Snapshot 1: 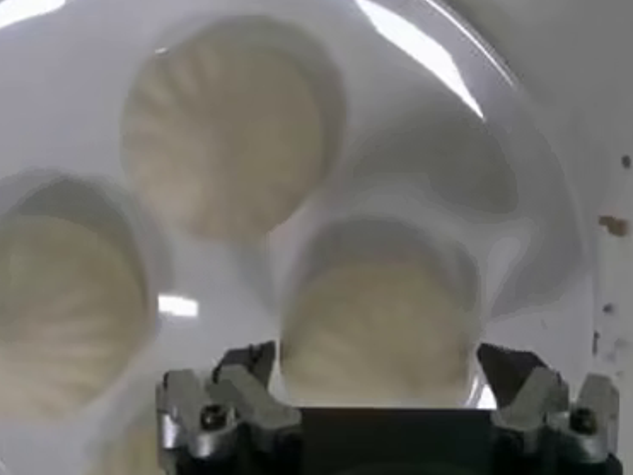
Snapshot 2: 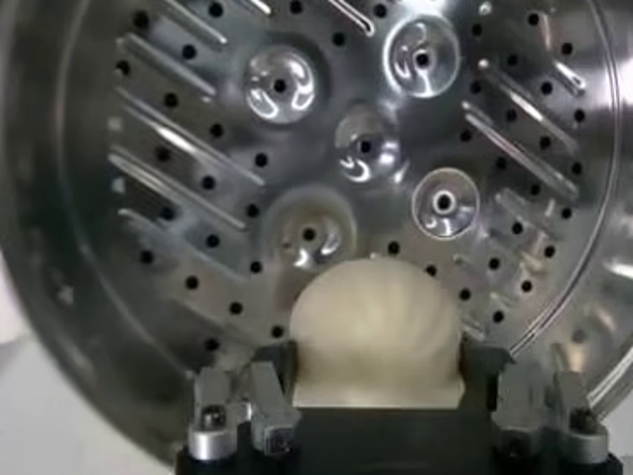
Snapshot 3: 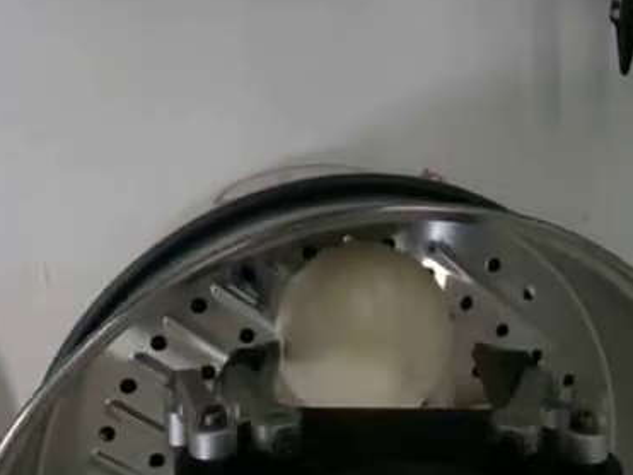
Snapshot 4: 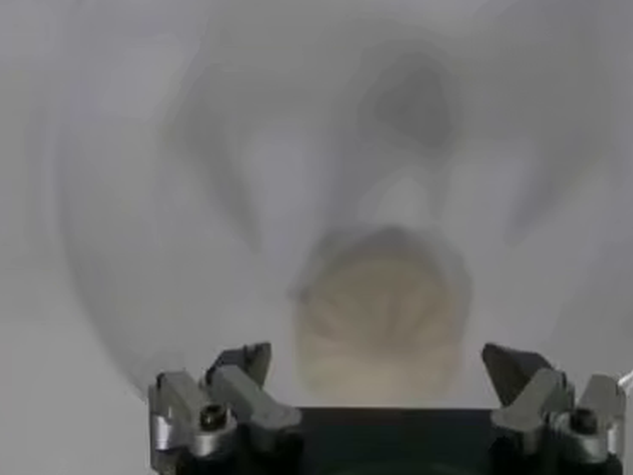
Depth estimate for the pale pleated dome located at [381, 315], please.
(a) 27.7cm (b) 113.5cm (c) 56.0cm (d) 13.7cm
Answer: a
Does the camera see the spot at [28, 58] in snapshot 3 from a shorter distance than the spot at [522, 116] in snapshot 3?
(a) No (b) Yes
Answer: b
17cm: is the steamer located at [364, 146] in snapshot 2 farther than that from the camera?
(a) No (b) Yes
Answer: b
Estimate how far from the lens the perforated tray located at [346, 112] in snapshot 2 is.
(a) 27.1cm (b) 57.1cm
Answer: a
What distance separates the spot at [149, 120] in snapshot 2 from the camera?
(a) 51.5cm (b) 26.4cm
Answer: b
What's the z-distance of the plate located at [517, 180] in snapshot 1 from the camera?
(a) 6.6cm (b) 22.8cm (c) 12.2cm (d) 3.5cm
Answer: b
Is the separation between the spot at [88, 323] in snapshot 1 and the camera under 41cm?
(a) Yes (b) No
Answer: a
